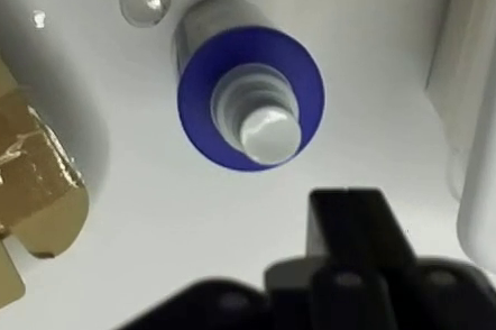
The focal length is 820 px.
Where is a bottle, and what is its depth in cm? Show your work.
Position in the image: (249, 79)
Endpoints: (179, 86), (321, 80)
Apparent size = sqrt((321 - 179)^2 + (86 - 80)^2) = 142 px
Physical size: about 4.9 cm
Distance = focal length * physical size / apparent size = 820 * 4.9 / 142 = 28.3 cm
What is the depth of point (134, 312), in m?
0.440
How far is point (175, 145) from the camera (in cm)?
41.8
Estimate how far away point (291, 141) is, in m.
0.243
